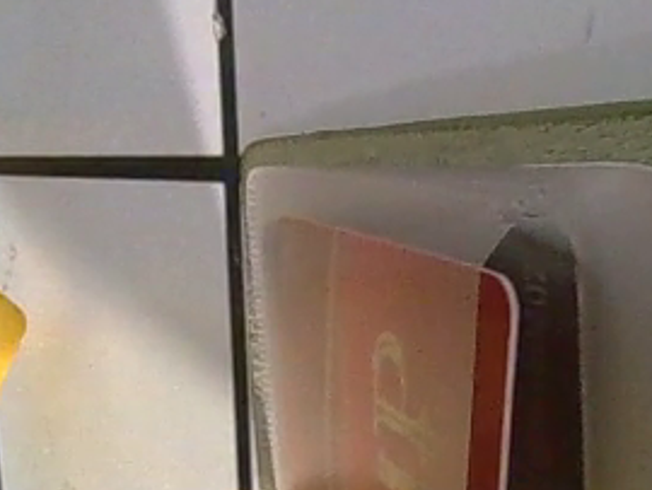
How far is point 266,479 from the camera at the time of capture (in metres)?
0.145

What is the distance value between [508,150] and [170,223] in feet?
0.240

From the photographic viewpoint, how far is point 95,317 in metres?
0.184

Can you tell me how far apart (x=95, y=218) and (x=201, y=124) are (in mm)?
39

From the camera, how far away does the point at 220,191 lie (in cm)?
15.0

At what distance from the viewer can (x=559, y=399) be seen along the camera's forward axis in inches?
3.62

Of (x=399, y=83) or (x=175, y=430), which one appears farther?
(x=175, y=430)

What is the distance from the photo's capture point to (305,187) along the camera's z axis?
128 mm

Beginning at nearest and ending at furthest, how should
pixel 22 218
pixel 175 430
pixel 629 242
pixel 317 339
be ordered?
pixel 629 242 < pixel 317 339 < pixel 175 430 < pixel 22 218

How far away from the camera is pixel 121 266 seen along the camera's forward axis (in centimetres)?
17.5

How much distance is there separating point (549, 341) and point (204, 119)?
0.077 m

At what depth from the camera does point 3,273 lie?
0.214 m

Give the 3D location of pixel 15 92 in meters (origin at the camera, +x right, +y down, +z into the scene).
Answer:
(-0.061, -0.030, 0.199)

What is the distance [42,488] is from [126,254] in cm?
7.0

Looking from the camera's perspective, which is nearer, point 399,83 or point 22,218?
point 399,83

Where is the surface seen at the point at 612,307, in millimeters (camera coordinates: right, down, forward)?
(28, 6, 90)

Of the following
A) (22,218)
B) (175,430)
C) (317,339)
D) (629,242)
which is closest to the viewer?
(629,242)

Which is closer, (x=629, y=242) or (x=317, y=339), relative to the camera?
(x=629, y=242)

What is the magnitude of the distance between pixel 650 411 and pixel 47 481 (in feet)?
0.512

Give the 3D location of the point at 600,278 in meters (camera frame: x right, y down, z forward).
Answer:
(0.027, 0.003, 0.091)

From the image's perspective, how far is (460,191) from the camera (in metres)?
0.107

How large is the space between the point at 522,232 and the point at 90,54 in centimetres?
10.3

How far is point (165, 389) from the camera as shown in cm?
16.8
